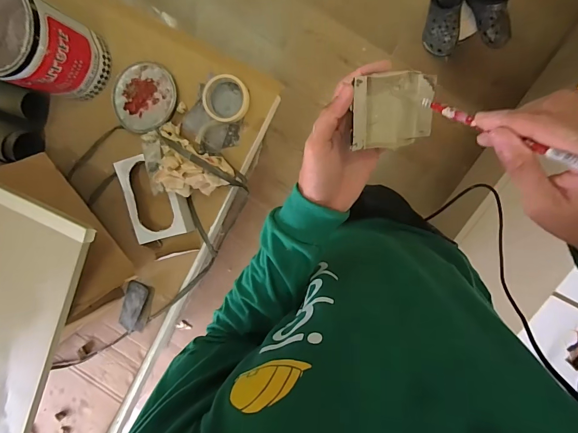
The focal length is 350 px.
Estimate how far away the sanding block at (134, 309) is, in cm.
82.0
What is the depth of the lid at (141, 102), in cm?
76.7
